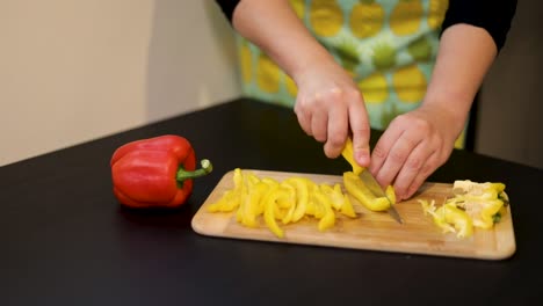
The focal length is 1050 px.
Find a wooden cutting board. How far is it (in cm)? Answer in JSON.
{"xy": [366, 225], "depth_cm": 115.3}
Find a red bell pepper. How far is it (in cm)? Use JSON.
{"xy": [156, 172], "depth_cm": 119.2}
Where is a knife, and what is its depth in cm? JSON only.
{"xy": [378, 192], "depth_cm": 119.6}
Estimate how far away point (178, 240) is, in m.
1.145
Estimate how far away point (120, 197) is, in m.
1.213
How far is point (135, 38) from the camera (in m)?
1.513
